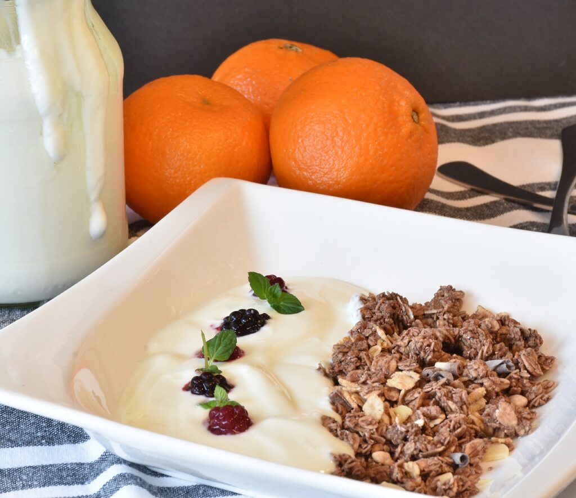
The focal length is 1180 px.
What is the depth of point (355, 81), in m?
0.610
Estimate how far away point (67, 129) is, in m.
0.540
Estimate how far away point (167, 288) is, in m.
0.537
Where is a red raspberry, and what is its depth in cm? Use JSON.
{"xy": [229, 420], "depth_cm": 44.7}
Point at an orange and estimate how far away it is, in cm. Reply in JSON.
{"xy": [354, 135], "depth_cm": 59.9}
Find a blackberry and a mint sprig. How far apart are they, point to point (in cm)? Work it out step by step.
Blackberry: at (244, 322), depth ≈ 51.5 cm
Mint sprig: at (274, 295), depth ≈ 53.7 cm
Offset across the image ≈ 1.7 cm
Depth offset = 53.7 - 51.5 = 2.2 cm
Distance = sqrt(offset across the image^2 + depth offset^2) = sqrt(1.7^2 + 2.2^2) = 2.8 cm
